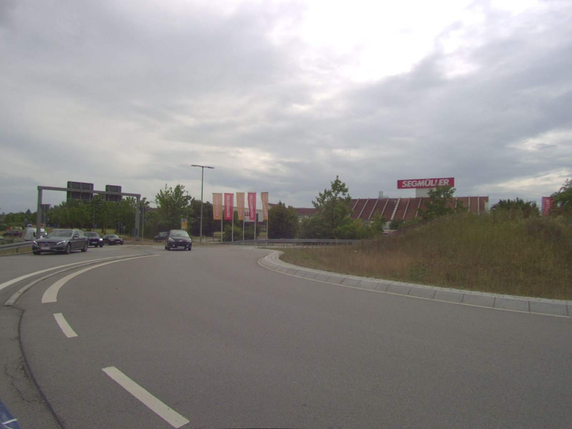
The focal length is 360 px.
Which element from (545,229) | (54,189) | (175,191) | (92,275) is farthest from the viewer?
(175,191)

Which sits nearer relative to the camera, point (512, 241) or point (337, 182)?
point (512, 241)

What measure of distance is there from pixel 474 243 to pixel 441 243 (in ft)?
6.43

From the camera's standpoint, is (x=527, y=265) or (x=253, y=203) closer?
(x=527, y=265)

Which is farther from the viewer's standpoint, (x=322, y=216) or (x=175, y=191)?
(x=175, y=191)

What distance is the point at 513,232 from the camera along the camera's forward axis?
12918mm

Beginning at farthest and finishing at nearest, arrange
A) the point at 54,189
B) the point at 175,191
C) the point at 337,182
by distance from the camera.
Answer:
1. the point at 175,191
2. the point at 337,182
3. the point at 54,189

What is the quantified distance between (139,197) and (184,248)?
2615cm

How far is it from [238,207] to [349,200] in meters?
16.3

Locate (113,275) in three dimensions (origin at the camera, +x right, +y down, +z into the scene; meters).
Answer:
(-5.44, 1.87, 10.90)

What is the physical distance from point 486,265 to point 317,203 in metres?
38.8

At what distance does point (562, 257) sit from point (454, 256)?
3074mm

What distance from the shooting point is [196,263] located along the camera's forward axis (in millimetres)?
15523

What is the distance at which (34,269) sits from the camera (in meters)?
12.6

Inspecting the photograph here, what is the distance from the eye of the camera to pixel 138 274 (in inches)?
439

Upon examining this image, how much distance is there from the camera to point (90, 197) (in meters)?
43.9

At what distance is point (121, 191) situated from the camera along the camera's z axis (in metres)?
46.9

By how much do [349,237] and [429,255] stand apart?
3639cm

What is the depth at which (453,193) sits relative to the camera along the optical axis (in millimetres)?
53232

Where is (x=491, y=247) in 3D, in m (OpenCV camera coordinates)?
(7.31, 1.15, 13.26)

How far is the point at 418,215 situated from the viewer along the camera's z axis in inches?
2212

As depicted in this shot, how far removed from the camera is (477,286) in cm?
1033

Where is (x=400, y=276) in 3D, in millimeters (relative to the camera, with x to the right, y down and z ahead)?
(3852, 2042, 12336)
